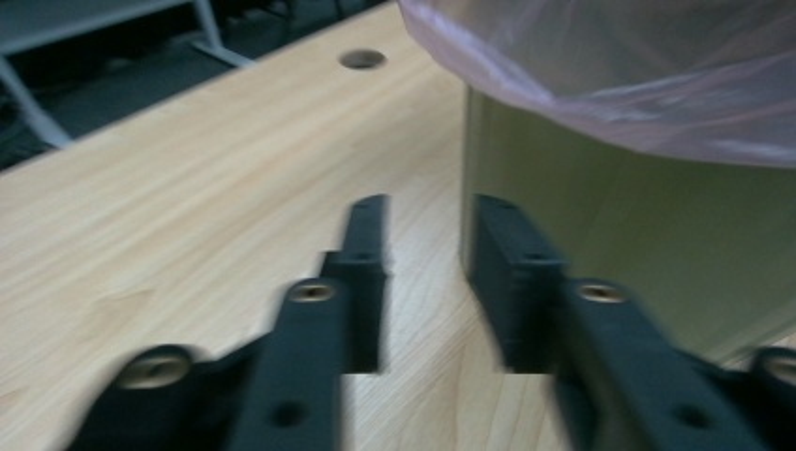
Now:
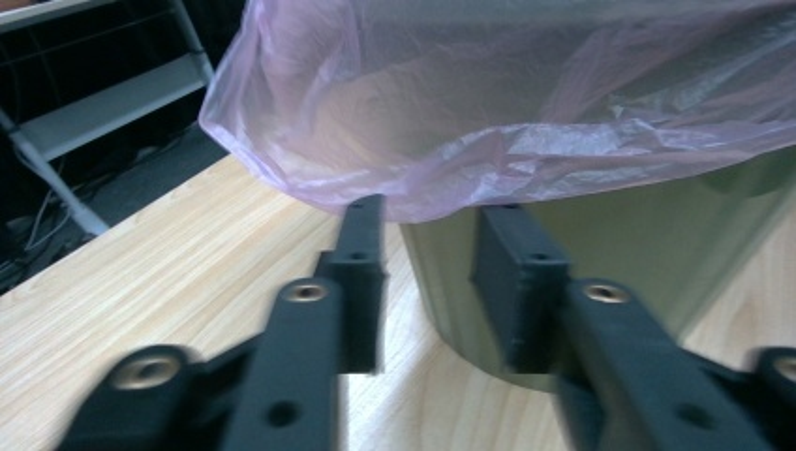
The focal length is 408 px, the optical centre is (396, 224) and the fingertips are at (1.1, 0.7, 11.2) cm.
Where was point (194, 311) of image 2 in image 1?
[188, 245]
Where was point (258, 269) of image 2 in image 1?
[265, 207]
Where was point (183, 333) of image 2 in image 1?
[174, 269]
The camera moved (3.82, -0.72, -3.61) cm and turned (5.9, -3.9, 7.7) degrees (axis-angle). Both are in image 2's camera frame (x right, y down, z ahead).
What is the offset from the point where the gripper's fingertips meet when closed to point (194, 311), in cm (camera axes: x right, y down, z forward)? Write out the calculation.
Same point in image 1: (188, 245)
Lens distortion: small
Without the rotation = (188, 245) rotated by (-5.9, 3.9, -7.7) degrees = (227, 312)
Shift in x = 227 - 194 = 33 px
Pixels from centre = 227 - 396 = -169 px
Depth = (focal length × move right - pixels from centre × move ahead) / shift = (408 × 3.82 - (-169) × (-3.61)) / 33 = (1558.56 - 610.09) / 33 = 948.47 / 33 = 28.7 cm
Right of the camera = (x - centre x) × depth / focal length = (194 - 396) × 28.7 / 408 = -14.2 cm
Down from the camera = (y - centre y) × depth / focal length = (311 - 224) × 28.7 / 408 = 6.1 cm
Offset = (right, down, depth) - fingertips = (-14.2, 6.1, 28.7) - (1.1, 0.7, 11.2) = (-15.3, 5.4, 17.5) cm
Between the fingers? no
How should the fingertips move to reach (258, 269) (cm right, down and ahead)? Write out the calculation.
Same point in image 1: (265, 207)
Lens distortion: small
Without the rotation = (265, 207) rotated by (-5.9, 3.9, -7.7) degrees = (296, 264)
Shift in x = 296 - 258 = 38 px
Pixels from centre = 296 - 396 = -100 px
Depth = (focal length × move right - pixels from centre × move ahead) / shift = (408 × 3.82 - (-100) × (-3.61)) / 38 = (1558.56 - 361) / 38 = 1197.56 / 38 = 31.5 cm
Right of the camera = (x - centre x) × depth / focal length = (258 - 396) × 31.5 / 408 = -10.7 cm
Down from the camera = (y - centre y) × depth / focal length = (269 - 224) × 31.5 / 408 = 3.5 cm
Offset = (right, down, depth) - fingertips = (-10.7, 3.5, 31.5) - (1.1, 0.7, 11.2) = (-11.8, 2.8, 20.3) cm
Between the fingers? no
